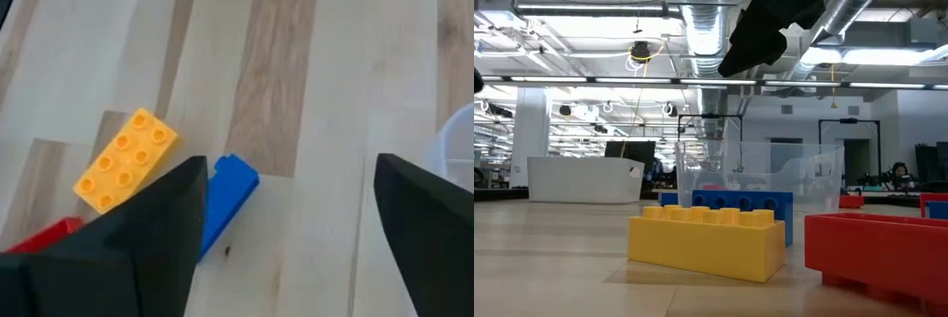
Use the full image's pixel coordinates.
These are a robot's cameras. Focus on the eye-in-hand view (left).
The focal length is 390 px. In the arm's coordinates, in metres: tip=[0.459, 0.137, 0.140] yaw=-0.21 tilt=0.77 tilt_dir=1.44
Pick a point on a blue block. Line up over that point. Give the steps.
Blue block: pixel (227, 190)
Going straight down, the gripper lands at: (289, 227)
Offset right in the image ≈ -0.033 m
Offset up in the image ≈ 0.016 m
Image right, in the arm's axes = (cos(yaw), sin(yaw)) = (cos(-0.21), sin(-0.21)) = (0.978, -0.208)
Image up, in the arm's axes = (-sin(yaw), cos(yaw)) = (0.208, 0.978)
Move = offset right × image right + offset up × image up = -0.033 × (0.978, -0.208) + 0.016 × (0.208, 0.978) = (-0.029, 0.023) m
Goal = tip + move = (0.459, 0.137) + (-0.029, 0.023) = (0.430, 0.160) m
Distance to move = √((-0.029)² + 0.023²) = 0.037 m
Lined up already (within 0.02 m)? 0.037 ≥ 0.02, so no
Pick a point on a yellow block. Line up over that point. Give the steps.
Yellow block: pixel (124, 163)
Going straight down, the gripper lands at: (289, 227)
Offset right in the image ≈ -0.097 m
Offset up in the image ≈ 0.034 m
Image right, in the arm's axes = (cos(yaw), sin(yaw)) = (cos(-0.21), sin(-0.21)) = (0.978, -0.208)
Image up, in the arm's axes = (-sin(yaw), cos(yaw)) = (0.208, 0.978)
Move = offset right × image right + offset up × image up = -0.097 × (0.978, -0.208) + 0.034 × (0.208, 0.978) = (-0.088, 0.053) m
Goal = tip + move = (0.459, 0.137) + (-0.088, 0.053) = (0.371, 0.190) m
Distance to move = √((-0.088)² + 0.053²) = 0.103 m
Lined up already (within 0.02 m)? 0.103 ≥ 0.02, so no
